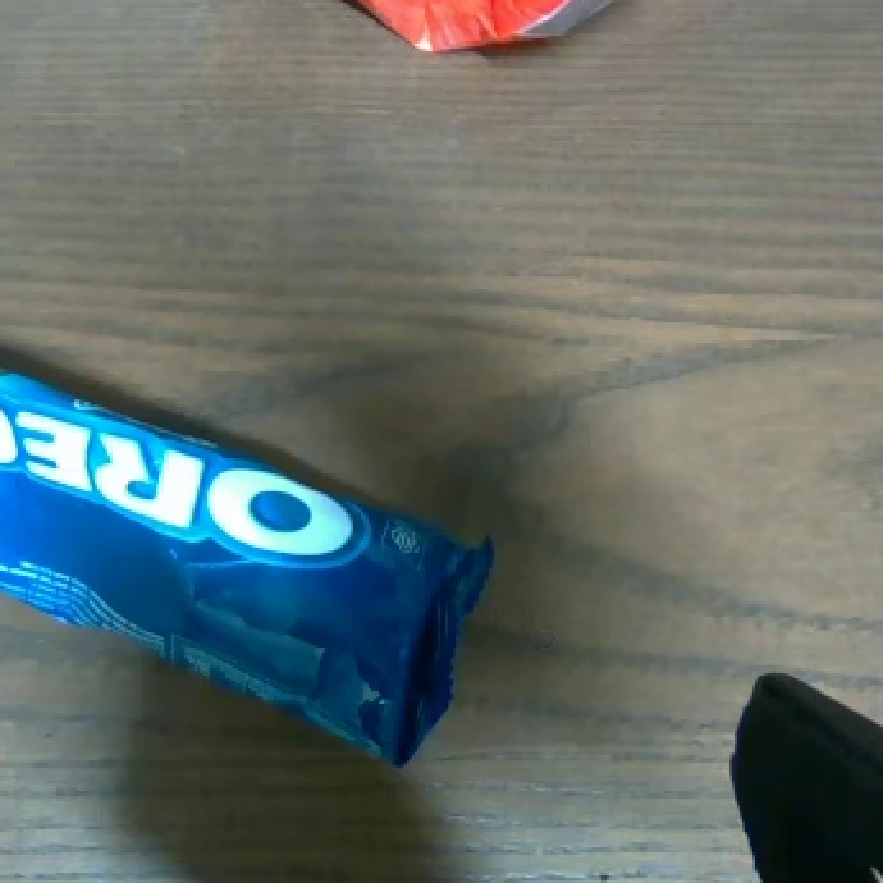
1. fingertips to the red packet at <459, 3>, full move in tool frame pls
In the end effector's own frame, reaching the red packet at <459, 3> takes a move of 1.3 inches to the right, 3.0 inches up and 7.8 inches forward.
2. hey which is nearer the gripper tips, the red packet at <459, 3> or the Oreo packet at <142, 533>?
Between the red packet at <459, 3> and the Oreo packet at <142, 533>, the closer to the fingers is the Oreo packet.
